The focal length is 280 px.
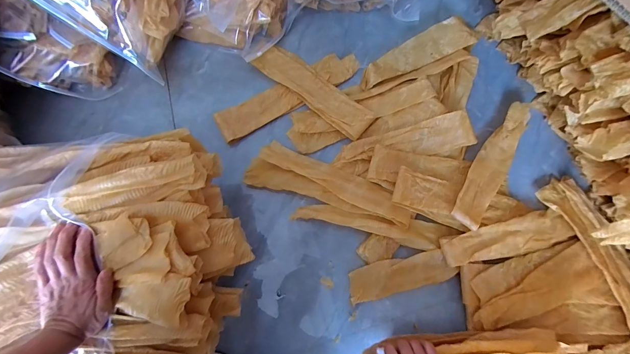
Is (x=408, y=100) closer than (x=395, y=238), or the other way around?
(x=395, y=238)

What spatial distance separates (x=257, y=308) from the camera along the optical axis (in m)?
0.570

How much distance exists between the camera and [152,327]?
40.7 cm

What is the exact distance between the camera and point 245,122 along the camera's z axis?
2.206 feet

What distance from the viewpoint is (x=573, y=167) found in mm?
657

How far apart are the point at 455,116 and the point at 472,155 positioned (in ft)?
0.340

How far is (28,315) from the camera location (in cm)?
39.5

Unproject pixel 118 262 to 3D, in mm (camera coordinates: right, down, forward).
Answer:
(-273, 119, 402)

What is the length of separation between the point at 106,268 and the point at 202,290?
132 millimetres

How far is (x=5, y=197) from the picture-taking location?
0.405 m

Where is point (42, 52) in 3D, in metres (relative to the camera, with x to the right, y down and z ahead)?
(-0.575, -0.264, 0.608)

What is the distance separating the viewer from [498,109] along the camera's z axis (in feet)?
2.344

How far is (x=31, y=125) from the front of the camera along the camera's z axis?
2.078 ft

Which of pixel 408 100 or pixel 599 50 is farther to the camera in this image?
pixel 408 100

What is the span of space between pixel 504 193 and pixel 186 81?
788 mm

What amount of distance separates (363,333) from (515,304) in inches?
12.08

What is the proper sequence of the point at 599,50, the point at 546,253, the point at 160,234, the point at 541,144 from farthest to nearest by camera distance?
1. the point at 541,144
2. the point at 546,253
3. the point at 599,50
4. the point at 160,234

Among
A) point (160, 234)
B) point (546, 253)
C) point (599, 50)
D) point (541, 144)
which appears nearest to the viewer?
point (160, 234)

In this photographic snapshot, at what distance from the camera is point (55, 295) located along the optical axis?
0.391m

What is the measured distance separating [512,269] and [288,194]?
49.1 cm

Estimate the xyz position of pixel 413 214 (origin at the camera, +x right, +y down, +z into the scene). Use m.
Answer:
(0.211, 0.079, 0.604)

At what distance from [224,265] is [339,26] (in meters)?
0.673

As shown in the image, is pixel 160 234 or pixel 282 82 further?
pixel 282 82
